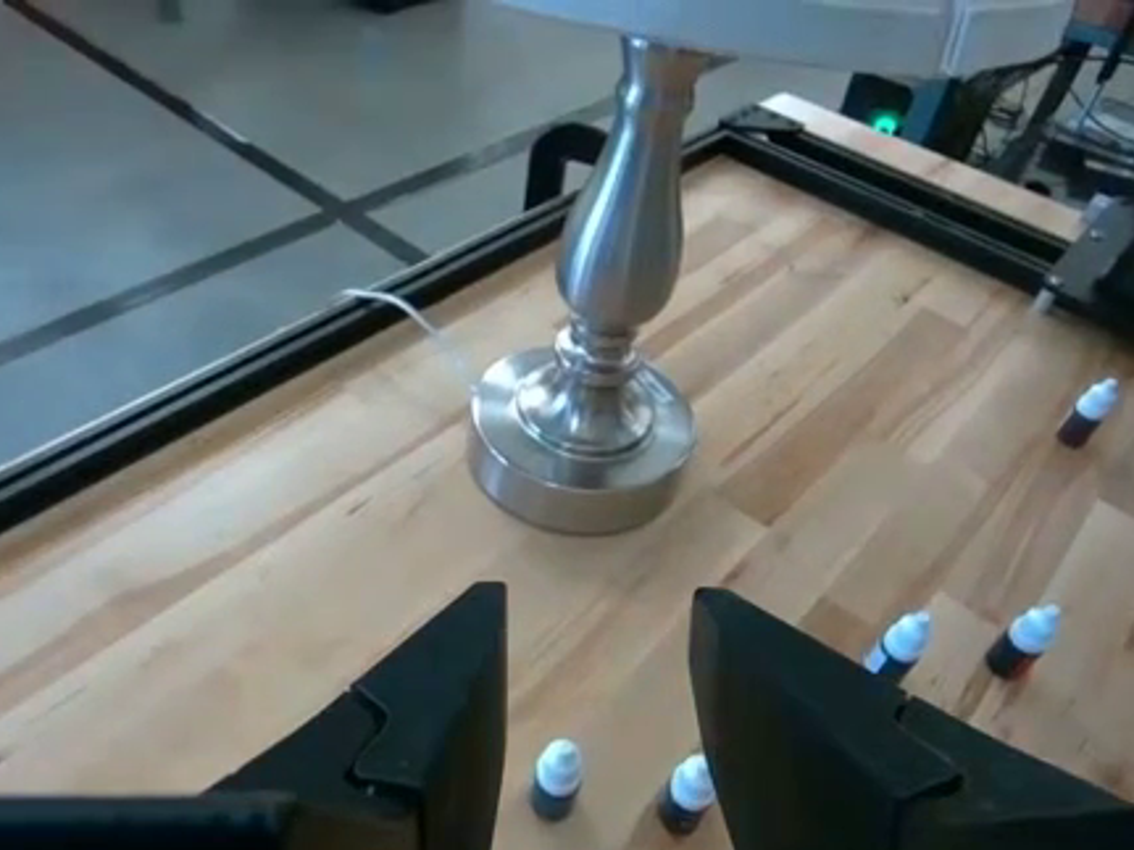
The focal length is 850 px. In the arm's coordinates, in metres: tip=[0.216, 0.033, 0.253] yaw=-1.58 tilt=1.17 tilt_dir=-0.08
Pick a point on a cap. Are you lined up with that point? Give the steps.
Cap: pixel (561, 759)
Going straight down, the gripper lands: below the picture
Gap right in the picture ~ 0.033 m
Gap up in the picture ~ 0.101 m
Picture right, in the arm's axes = (cos(yaw), sin(yaw)) = (cos(-1.58), sin(-1.58)) = (-0.009, -1.000)
Picture up, in the arm's axes = (-sin(yaw), cos(yaw)) = (1.000, -0.009)
Move = gap right * picture right + gap up * picture up = 0.033 * (-0.009, -1.000) + 0.101 * (1.000, -0.009) = (0.101, -0.034) m
Target = tip + move = (0.216, 0.033) + (0.101, -0.034) = (0.317, -0.001) m
Distance to move = sqrt(0.101**2 + (-0.034)**2) = 0.107 m
Lined up (within 0.02 m)? 0.107 >= 0.02, so no
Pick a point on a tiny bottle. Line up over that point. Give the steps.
Tiny bottle: pixel (1030, 635)
Going straight down, the gripper lands: below the picture
Gap right in the picture ~ 0.264 m
Gap up in the picture ~ 0.181 m
Picture right, in the arm's axes = (cos(yaw), sin(yaw)) = (cos(-1.58), sin(-1.58)) = (-0.009, -1.000)
Picture up, in the arm's axes = (-sin(yaw), cos(yaw)) = (1.000, -0.009)
Move = gap right * picture right + gap up * picture up = 0.264 * (-0.009, -1.000) + 0.181 * (1.000, -0.009) = (0.179, -0.266) m
Target = tip + move = (0.216, 0.033) + (0.179, -0.266) = (0.395, -0.233) m
Distance to move = sqrt(0.179**2 + (-0.266)**2) = 0.321 m
Lined up already (within 0.02 m)? 0.321 >= 0.02, so no
